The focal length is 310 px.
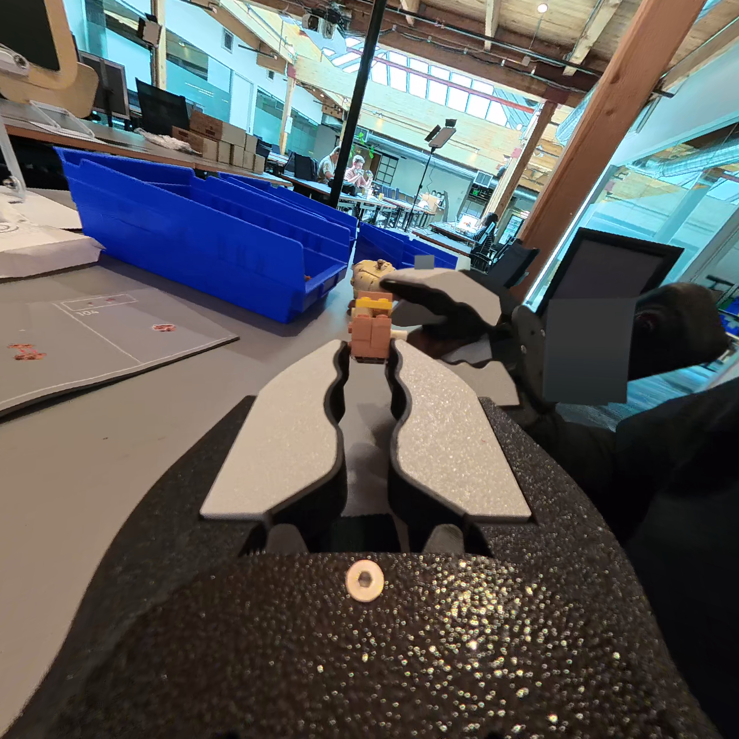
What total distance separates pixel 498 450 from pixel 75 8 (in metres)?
7.78

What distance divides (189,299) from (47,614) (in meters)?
0.31

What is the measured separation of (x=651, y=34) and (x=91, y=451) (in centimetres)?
201.4

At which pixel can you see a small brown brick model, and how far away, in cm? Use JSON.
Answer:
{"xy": [370, 336], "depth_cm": 12.7}

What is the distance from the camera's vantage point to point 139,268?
38.3 centimetres

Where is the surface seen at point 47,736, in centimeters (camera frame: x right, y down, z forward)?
(-3.9, 4.5, 3.8)

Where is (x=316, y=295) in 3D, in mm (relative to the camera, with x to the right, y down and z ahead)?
(-69, -97, 404)

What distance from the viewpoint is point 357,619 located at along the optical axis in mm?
45

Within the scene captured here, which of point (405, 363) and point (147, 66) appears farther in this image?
point (147, 66)

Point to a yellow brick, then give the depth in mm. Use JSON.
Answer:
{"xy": [372, 304], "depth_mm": 135}

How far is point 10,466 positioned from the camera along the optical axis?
159 mm

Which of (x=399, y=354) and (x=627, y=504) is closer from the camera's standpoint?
(x=399, y=354)

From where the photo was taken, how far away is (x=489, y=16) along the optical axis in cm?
388.1

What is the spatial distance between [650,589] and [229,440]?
0.33 m

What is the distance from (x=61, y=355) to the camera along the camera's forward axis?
8.83 inches

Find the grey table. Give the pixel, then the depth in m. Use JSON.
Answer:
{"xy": [120, 460], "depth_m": 0.180}

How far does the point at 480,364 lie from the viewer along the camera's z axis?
17.7cm

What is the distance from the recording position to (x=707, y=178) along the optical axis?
3549 millimetres

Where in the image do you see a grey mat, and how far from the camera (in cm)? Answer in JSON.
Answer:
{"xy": [100, 344], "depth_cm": 24.9}

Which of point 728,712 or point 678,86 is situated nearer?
point 728,712

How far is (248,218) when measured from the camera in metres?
0.52

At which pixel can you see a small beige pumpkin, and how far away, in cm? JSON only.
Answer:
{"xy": [368, 272], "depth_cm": 45.1}
